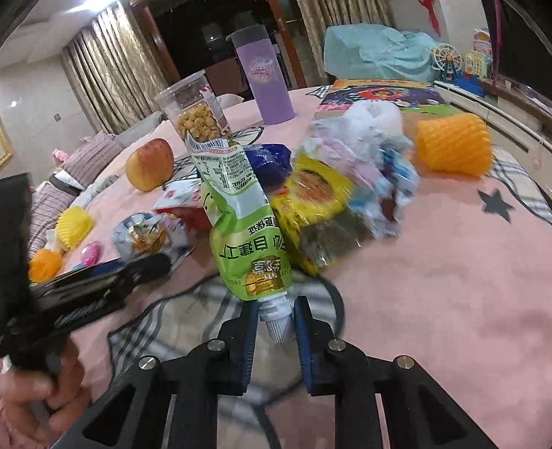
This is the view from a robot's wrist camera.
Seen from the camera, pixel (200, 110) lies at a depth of 0.350 meters.
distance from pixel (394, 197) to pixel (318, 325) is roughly 0.101 meters
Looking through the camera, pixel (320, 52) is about 1.837 meters away.
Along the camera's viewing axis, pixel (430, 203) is 0.159 meters out.
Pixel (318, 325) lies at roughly 0.090 meters from the camera.
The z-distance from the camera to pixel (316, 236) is 0.136 meters.
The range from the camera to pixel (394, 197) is 0.141 meters.
